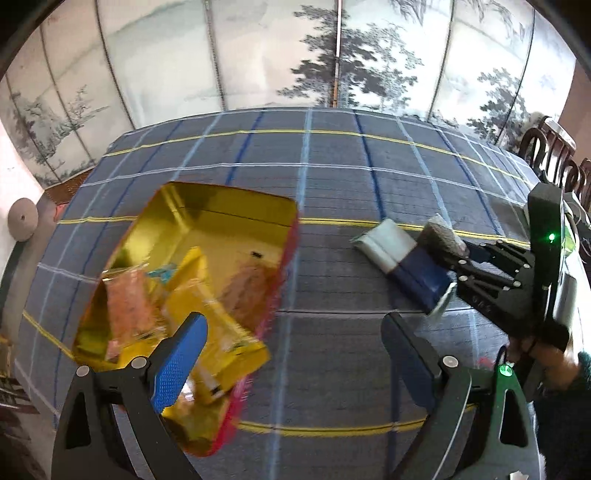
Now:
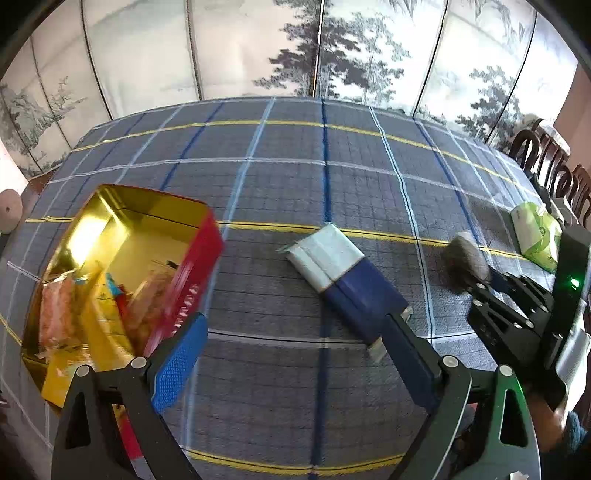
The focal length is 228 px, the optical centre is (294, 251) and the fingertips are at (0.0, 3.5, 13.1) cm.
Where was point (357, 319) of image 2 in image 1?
[419, 293]
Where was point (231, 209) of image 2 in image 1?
[299, 207]
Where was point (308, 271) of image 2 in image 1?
[377, 256]
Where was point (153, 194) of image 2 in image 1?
[233, 190]
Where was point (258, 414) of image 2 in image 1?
[346, 380]
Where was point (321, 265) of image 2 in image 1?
[387, 251]
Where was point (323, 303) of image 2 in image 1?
[390, 281]
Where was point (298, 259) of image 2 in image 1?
[369, 247]
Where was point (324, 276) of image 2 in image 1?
[391, 259]
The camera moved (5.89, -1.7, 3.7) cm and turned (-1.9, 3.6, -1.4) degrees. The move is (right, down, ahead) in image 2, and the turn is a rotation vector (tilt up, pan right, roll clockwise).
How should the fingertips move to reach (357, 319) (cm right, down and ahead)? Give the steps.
In image 1: (419, 293)
Lens distortion: too large to triangulate
Depth ≈ 16.6 cm
Right of the camera ≈ 4.9 cm
Down from the camera ≈ 5.3 cm
From the fingertips = (right, down, depth) - fingertips = (4.9, 5.3, 16.6) - (0.0, 3.5, 13.1) = (4.9, 1.8, 3.5) cm
Would the fingertips close on that exact spot? no
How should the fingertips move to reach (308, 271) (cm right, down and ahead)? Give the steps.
In image 1: (377, 256)
Lens distortion: too large to triangulate
Depth ≈ 18.6 cm
Right of the camera = (x - centre x) · depth / focal length = (308 - 294) · 18.6 / 228 = 1.1 cm
Down from the camera = (y - centre y) · depth / focal length = (271 - 251) · 18.6 / 228 = 1.6 cm
From the fingertips = (right, down, depth) - fingertips = (1.1, 1.6, 18.6) - (0.0, 3.5, 13.1) = (1.1, -1.9, 5.5) cm
Would the fingertips close on that exact spot? no
